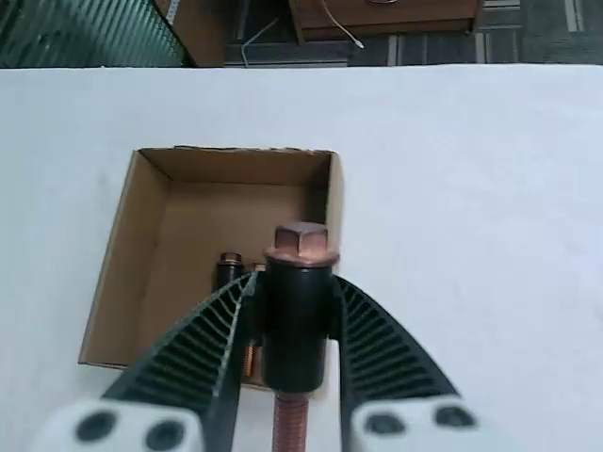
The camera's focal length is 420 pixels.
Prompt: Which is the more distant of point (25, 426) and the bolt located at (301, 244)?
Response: Point (25, 426), it's more distant.

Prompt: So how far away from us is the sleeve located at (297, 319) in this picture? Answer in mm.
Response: I'd estimate 127 millimetres.

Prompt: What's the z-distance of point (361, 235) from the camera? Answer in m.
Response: About 0.313 metres.

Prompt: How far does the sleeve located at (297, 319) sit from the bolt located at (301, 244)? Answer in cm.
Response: Estimated: 2.3 centimetres.

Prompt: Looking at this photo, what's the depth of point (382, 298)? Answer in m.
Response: Close to 0.294 metres.

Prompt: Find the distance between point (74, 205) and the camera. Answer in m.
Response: Its depth is about 0.365 metres.

